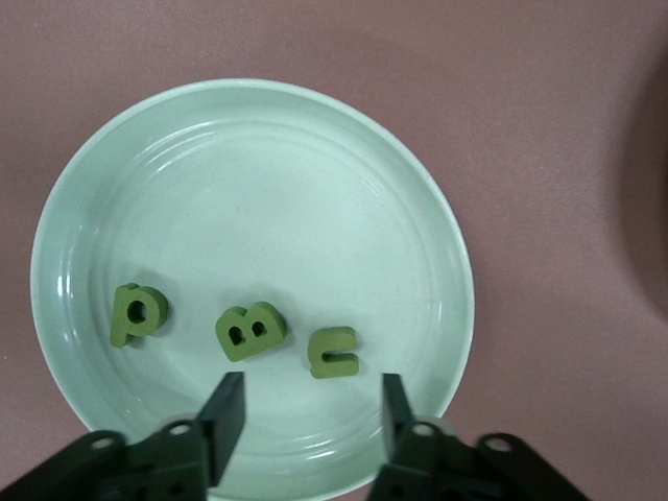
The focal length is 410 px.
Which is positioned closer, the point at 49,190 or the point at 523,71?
the point at 523,71

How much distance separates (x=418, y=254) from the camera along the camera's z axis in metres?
0.186

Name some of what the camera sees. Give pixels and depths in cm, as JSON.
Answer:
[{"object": "pale green plate", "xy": [313, 157], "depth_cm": 18.3}]

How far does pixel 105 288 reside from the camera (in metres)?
0.200

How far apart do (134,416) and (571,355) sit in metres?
0.222

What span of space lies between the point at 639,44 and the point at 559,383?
0.159 metres

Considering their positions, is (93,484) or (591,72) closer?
(93,484)

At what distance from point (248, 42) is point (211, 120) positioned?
0.041 m

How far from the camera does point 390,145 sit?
159 millimetres

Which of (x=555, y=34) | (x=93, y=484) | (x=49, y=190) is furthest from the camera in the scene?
(x=49, y=190)

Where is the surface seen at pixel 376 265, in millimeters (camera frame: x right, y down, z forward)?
(18, 5, 192)

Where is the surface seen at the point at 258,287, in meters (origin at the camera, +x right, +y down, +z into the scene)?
(-0.039, 0.016, 0.198)

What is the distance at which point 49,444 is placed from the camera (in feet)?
0.749

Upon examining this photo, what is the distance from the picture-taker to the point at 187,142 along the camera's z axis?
18.2cm

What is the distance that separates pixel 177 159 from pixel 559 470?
0.249 m

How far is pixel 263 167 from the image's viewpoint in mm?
186

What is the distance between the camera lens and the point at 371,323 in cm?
19.8

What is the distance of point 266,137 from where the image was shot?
0.181 m
